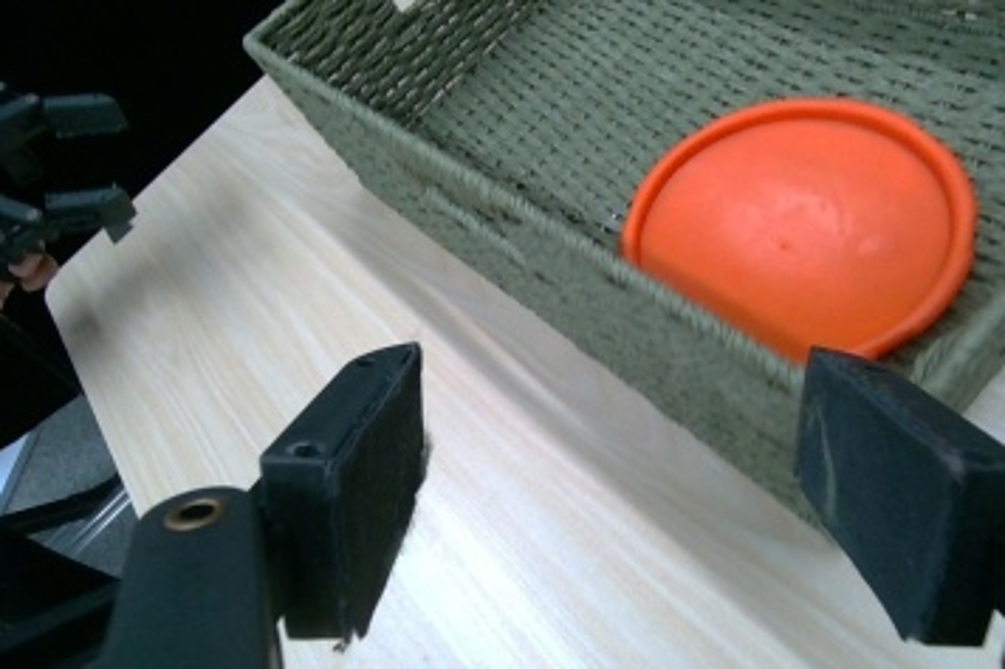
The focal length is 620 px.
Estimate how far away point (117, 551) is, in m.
1.313
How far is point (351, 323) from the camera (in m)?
0.385
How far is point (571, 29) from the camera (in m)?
0.432
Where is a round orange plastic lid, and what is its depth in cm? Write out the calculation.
Pixel: (805, 224)
Edges: (686, 138), (949, 304)
Span in pixels = √((949 − 686)² + (304 − 138)²) = 311 px
True span ≈ 14.3 cm
Distance = focal length × true span ÷ span in pixels = 620 × 14.3 ÷ 311 = 28.5 cm
